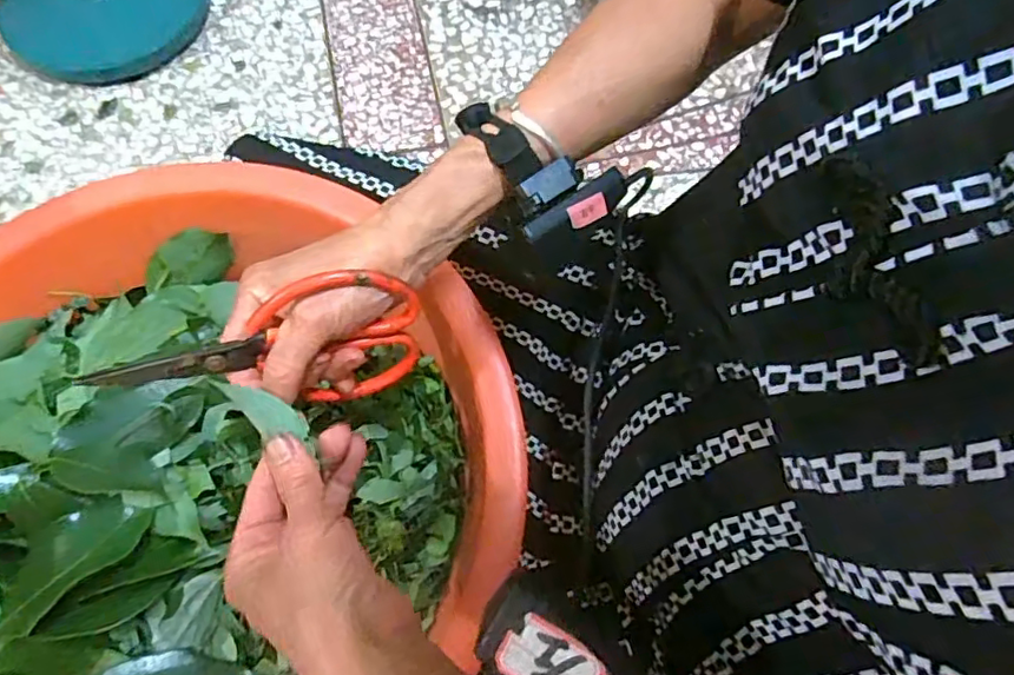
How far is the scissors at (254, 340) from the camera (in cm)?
33.5
